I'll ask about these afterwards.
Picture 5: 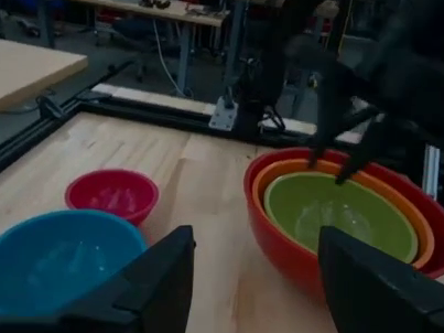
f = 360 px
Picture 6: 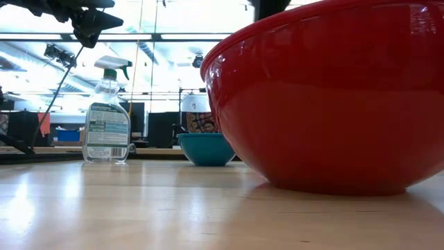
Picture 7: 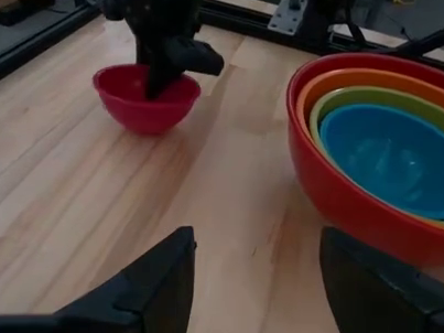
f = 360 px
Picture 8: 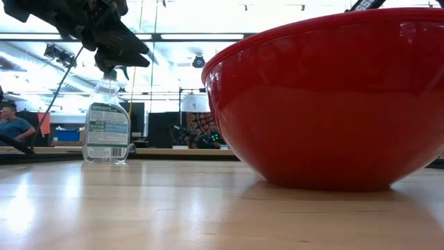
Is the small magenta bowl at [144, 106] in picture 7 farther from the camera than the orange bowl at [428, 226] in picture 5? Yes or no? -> No
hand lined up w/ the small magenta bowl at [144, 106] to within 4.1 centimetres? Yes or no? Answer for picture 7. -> No
